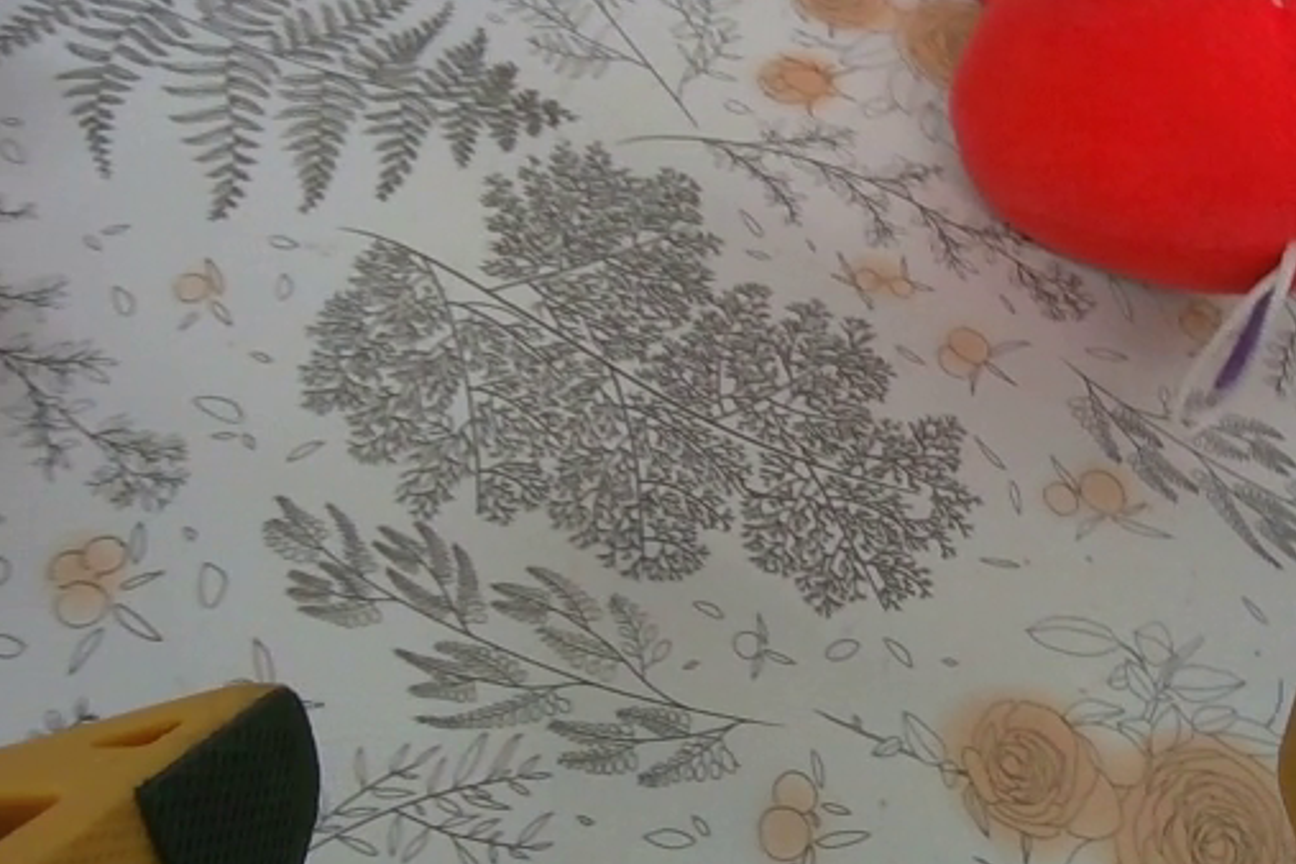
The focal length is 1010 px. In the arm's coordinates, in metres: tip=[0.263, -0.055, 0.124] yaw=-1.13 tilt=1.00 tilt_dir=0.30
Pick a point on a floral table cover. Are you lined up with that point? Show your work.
Floral table cover: pixel (515, 348)
Going straight down, the gripper lands at: (674, 848)
Offset right in the image ~ -0.041 m
Offset up in the image ~ 0.105 m
Image right, in the arm's axes = (cos(yaw), sin(yaw)) = (cos(-1.13), sin(-1.13)) = (0.427, -0.904)
Image up, in the arm's axes = (-sin(yaw), cos(yaw)) = (0.904, 0.427)
Move = offset right * image right + offset up * image up = -0.041 * (0.427, -0.904) + 0.105 * (0.904, 0.427) = (0.077, 0.082) m
New position = tip + move = (0.263, -0.055) + (0.077, 0.082) = (0.340, 0.027) m
Length of the move = sqrt(0.077**2 + 0.082**2) = 0.112 m
Lined up (within 0.02 m)? 0.112 >= 0.02, so no
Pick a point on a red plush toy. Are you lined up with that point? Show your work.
Red plush toy: pixel (1253, 72)
Going straight down, the gripper lands at: (674, 848)
Offset right in the image ~ 0.099 m
Offset up in the image ~ 0.129 m
Image right, in the arm's axes = (cos(yaw), sin(yaw)) = (cos(-1.13), sin(-1.13)) = (0.427, -0.904)
Image up, in the arm's axes = (-sin(yaw), cos(yaw)) = (0.904, 0.427)
Move = offset right * image right + offset up * image up = 0.099 * (0.427, -0.904) + 0.129 * (0.904, 0.427) = (0.159, -0.034) m
New position = tip + move = (0.263, -0.055) + (0.159, -0.034) = (0.422, -0.089) m
Length of the move = sqrt(0.159**2 + (-0.034)**2) = 0.163 m
Lined up (within 0.02 m)? 0.163 >= 0.02, so no
